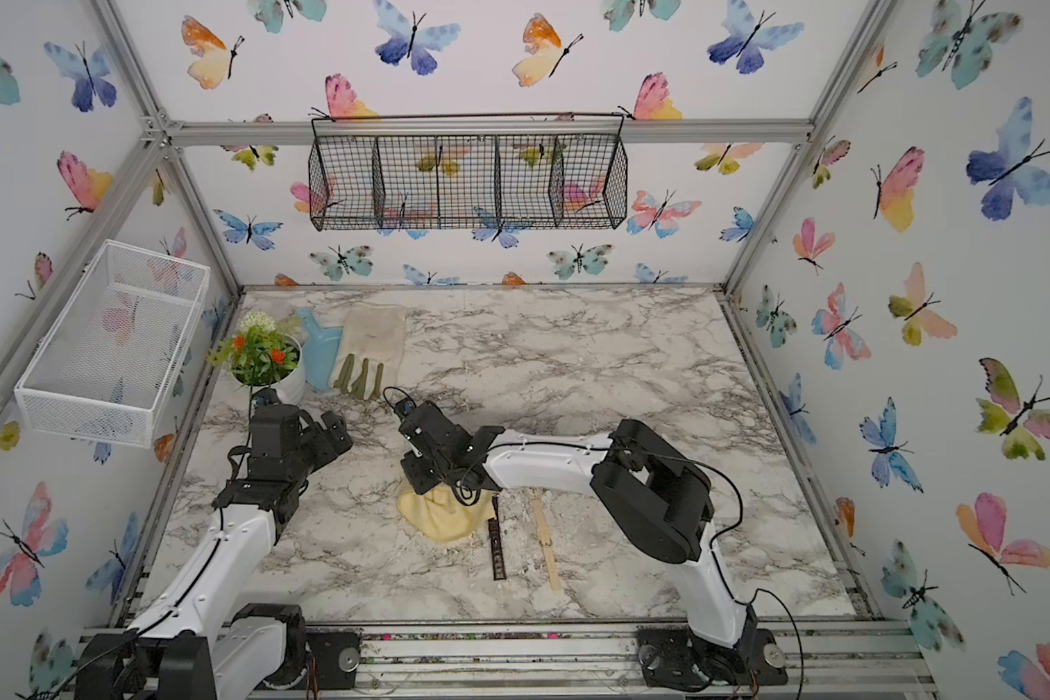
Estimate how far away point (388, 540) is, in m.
0.870
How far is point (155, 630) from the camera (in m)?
0.431
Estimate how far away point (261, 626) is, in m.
0.625
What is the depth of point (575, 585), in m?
0.824
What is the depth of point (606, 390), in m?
1.055
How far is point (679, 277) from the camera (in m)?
1.268
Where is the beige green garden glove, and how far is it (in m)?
(373, 334), 1.119 m
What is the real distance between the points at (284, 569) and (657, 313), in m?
0.915
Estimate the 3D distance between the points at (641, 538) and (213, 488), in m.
0.737
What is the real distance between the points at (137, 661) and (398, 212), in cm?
87.7
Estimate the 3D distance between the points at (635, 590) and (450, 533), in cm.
30.4
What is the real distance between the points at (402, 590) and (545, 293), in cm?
71.0
